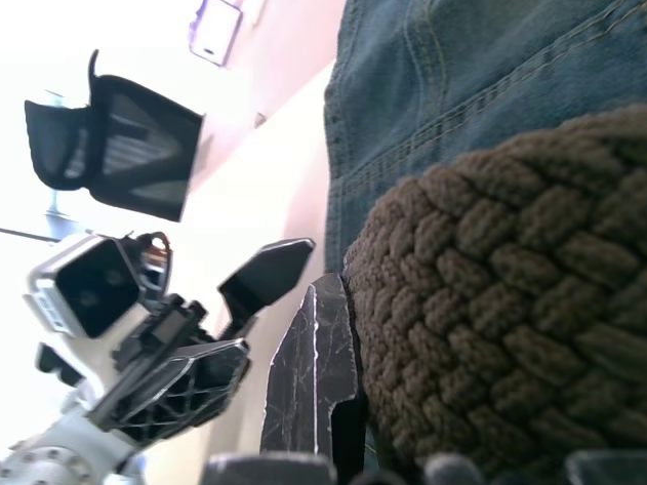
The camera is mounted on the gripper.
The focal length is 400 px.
Is the separation between the point at [451, 153] and the camera under 30cm? (Y/N)
Y
For this image, determine the depth of the point at [542, 229]. Give it in cm. Just the number.
6.0
Is the point at [533, 405] further away from the camera than the point at [207, 144]? (Y/N)
N
Q: distance between the point at [134, 187] and the point at [451, 153] in cm? Just the number.
118.5
Does the point at [57, 438] appear deeper in the image than the point at [123, 413]? (Y/N)
Y
Find the depth of the point at [134, 187]. Give it in cm. Just the number.
116.8
Estimate the true distance between the point at [542, 229] and the point at [207, 144]. Give it in cm. Just the number.
64.9
